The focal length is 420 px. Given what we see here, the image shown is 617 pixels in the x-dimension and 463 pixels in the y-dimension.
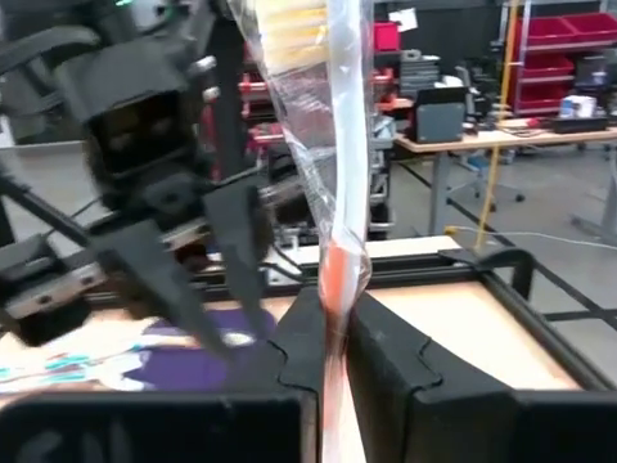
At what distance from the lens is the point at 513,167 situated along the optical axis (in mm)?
4689

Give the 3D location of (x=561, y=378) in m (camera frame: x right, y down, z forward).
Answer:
(0.275, 0.160, 0.463)

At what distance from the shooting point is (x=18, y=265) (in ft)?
0.57

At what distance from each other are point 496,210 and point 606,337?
1.73m

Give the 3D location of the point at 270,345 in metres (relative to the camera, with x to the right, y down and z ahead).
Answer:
(-0.007, 0.020, 0.073)

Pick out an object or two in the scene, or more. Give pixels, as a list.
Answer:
- wrapped toothbrush (336, 153)

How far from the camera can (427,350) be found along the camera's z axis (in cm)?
7.1

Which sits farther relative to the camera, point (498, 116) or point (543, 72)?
point (543, 72)

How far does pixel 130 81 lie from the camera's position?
172 mm

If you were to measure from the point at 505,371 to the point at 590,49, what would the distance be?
16.637ft

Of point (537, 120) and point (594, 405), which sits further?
point (537, 120)

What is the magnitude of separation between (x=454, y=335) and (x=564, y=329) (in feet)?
5.76

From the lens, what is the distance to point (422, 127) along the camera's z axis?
2.16 meters

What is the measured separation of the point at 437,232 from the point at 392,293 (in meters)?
2.21

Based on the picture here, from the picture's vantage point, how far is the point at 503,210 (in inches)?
136.55

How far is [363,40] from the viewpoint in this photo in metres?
0.09

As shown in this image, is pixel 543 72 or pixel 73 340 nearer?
pixel 73 340

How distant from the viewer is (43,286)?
185 millimetres
